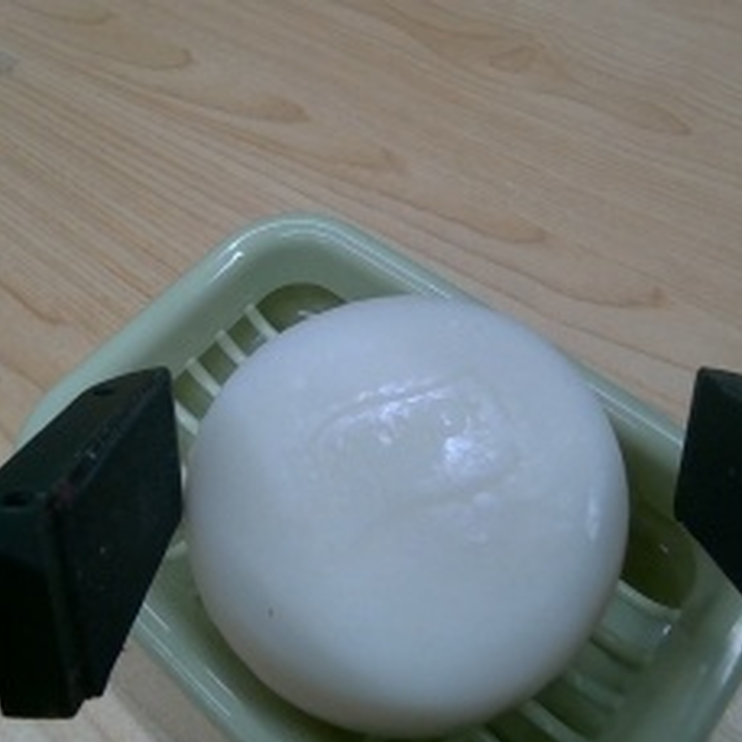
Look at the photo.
If I pad the canvas so the pale green slatted soap dish seen at (623, 717) ends up centred, which side needs no padding, right or left? Left.
If this photo were flipped horizontally, which side would the pale green slatted soap dish seen at (623, 717) be on, right or left? Left.
